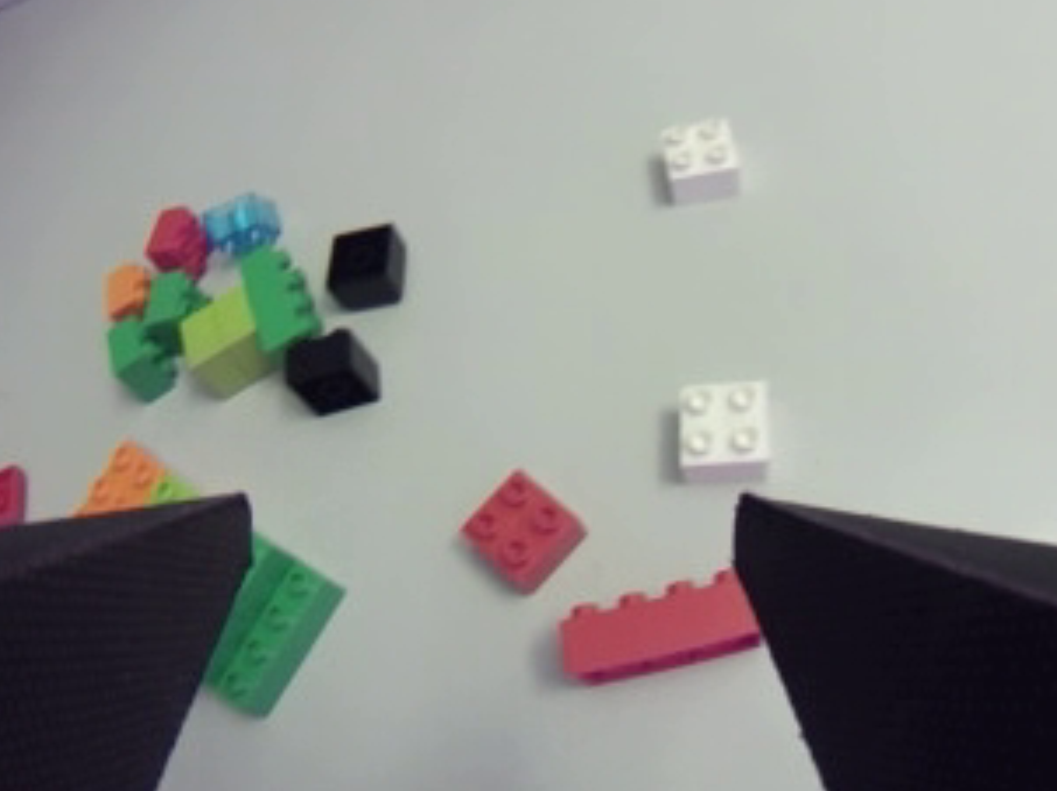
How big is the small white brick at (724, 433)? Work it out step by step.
Physical size: about 3.5 cm
Edges: (724, 383), (724, 481)
Size in the image = 481 - 383 = 98 px
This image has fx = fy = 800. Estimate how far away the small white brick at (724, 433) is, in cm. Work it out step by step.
Distance = focal length * physical size / size in the image = 800 * 3.5 / 98 = 28.6 cm
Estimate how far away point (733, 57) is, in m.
0.40
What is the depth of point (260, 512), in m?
0.33
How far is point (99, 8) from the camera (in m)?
0.73
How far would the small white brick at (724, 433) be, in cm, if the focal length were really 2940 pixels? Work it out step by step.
Distance = focal length * physical size / size in the image = 2940 * 3.5 / 98 = 105.0 cm
